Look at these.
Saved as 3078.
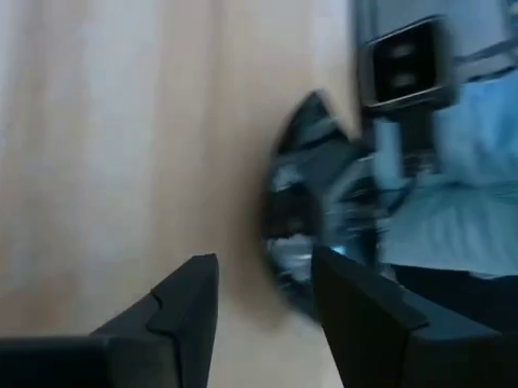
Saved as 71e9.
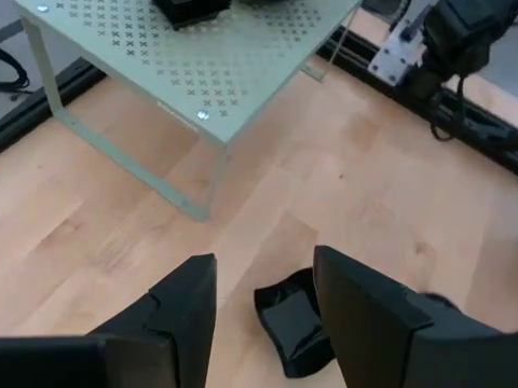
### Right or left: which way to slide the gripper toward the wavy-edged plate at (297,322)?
right

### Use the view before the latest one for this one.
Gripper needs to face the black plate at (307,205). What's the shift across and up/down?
right by 2.0 centimeters and up by 0.6 centimeters

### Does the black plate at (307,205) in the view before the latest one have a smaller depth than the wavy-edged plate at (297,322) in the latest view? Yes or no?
yes

